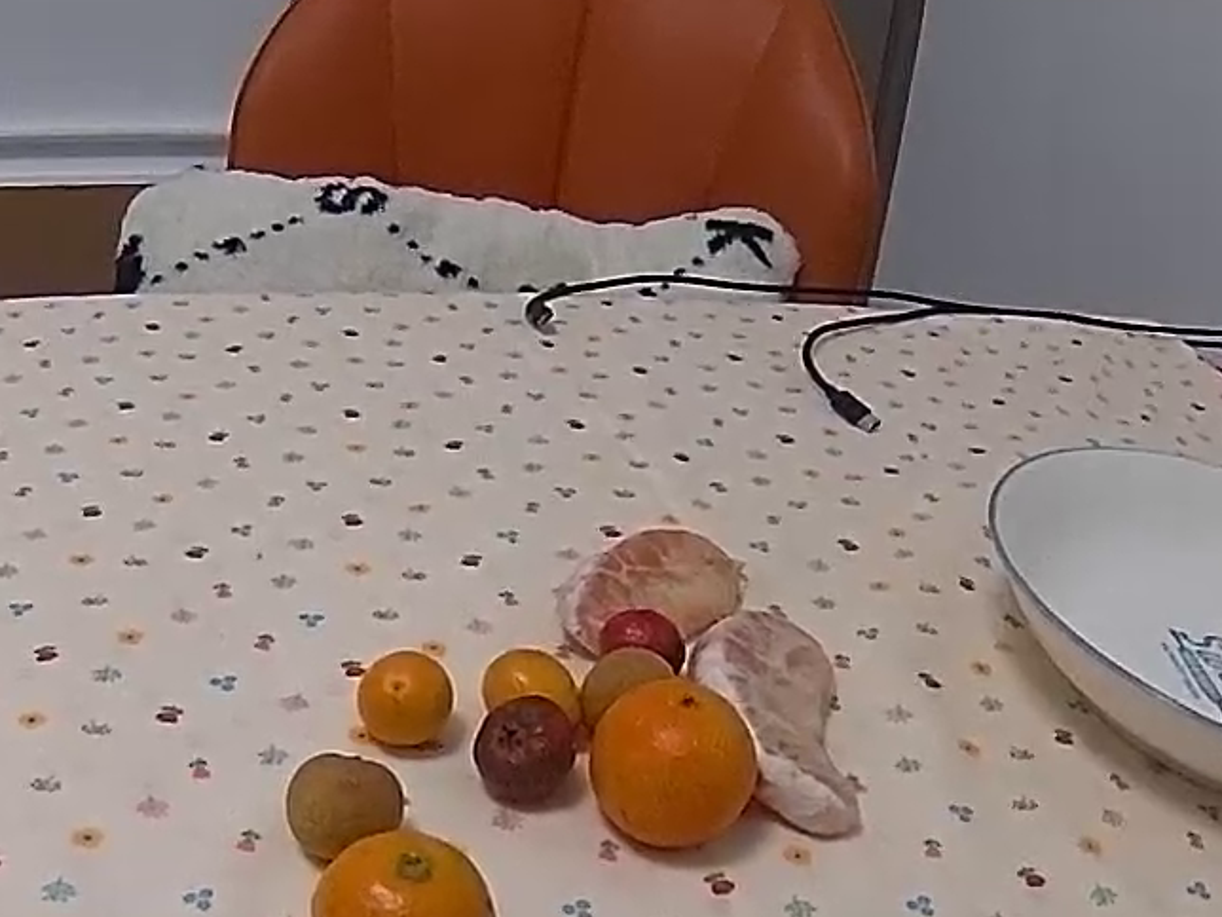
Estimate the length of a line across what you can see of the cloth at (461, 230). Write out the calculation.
Physical size ≈ 47.0 cm
Edges: (124, 230), (786, 230)
Size in pixels = 786 − 124 = 662 px
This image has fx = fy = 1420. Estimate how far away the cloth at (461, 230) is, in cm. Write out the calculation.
Depth = focal length × physical size / size in pixels = 1420 × 47.0 / 662 = 100.8 cm
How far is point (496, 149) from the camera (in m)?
1.05
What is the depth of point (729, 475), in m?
0.54
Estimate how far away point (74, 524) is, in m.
0.47
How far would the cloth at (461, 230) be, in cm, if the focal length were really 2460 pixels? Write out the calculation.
Depth = focal length × physical size / size in pixels = 2460 × 47.0 / 662 = 174.7 cm
